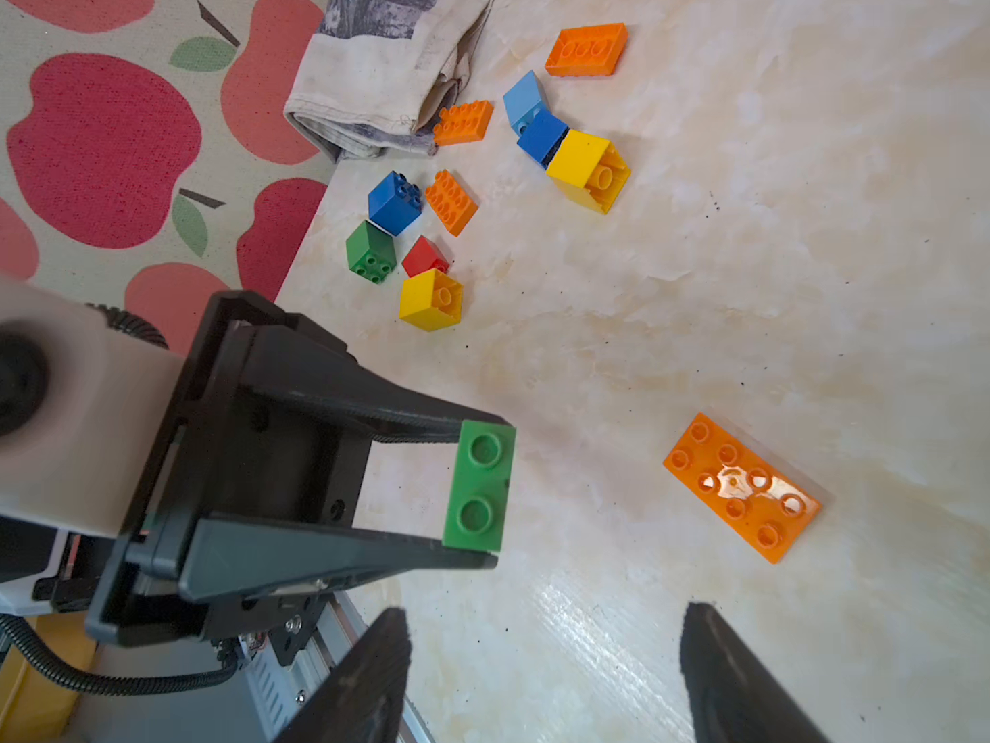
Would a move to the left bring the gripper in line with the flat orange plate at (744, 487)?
No

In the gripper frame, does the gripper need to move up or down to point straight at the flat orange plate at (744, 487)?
Down

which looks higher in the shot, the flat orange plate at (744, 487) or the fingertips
The flat orange plate at (744, 487)

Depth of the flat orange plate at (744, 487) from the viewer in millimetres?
209 millimeters

